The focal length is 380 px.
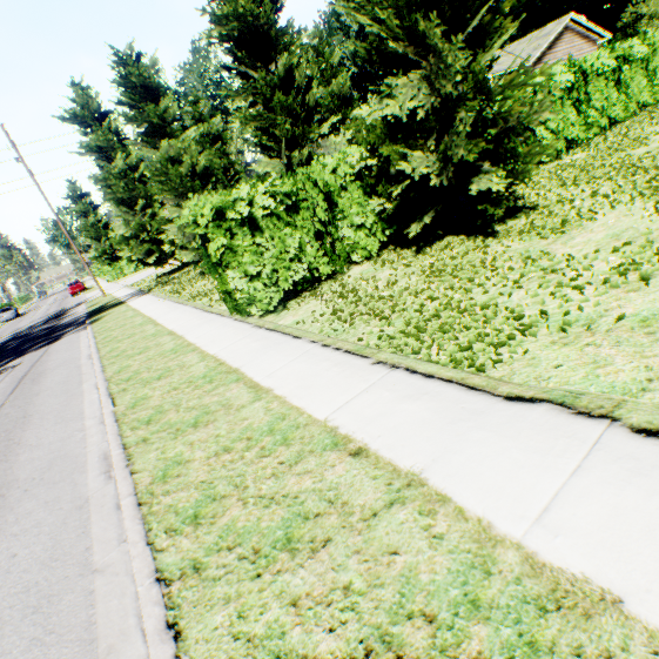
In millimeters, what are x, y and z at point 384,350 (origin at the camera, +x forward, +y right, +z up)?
(5202, 758, -304)

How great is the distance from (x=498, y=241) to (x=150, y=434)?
7324 mm

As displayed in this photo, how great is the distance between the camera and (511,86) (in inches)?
279

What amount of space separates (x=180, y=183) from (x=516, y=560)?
1864 centimetres

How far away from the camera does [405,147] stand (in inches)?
302

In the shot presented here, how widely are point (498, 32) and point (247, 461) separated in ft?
29.2

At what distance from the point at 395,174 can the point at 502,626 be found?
8.76 m

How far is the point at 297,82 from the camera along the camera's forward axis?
567 inches

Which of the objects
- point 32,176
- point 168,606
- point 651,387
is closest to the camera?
point 168,606

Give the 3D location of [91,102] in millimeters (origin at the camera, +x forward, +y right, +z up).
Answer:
(22649, -14219, 13441)

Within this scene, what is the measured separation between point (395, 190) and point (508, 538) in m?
7.62

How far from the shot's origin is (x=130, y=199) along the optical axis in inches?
953

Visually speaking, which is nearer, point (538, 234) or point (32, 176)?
point (538, 234)

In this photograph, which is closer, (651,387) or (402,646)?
(402,646)

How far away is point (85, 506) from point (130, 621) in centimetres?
207

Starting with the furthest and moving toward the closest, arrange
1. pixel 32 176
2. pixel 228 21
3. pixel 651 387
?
pixel 32 176, pixel 228 21, pixel 651 387

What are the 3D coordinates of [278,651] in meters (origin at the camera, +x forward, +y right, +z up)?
(2.09, -0.29, -1.85)

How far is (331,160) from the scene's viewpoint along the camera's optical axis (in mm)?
9138

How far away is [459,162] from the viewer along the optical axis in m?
8.60

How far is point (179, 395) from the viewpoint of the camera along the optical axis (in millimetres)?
6025

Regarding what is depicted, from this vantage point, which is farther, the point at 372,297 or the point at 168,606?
the point at 372,297

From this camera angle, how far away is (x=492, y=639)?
183 centimetres

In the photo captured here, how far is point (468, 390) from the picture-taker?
12.1 ft
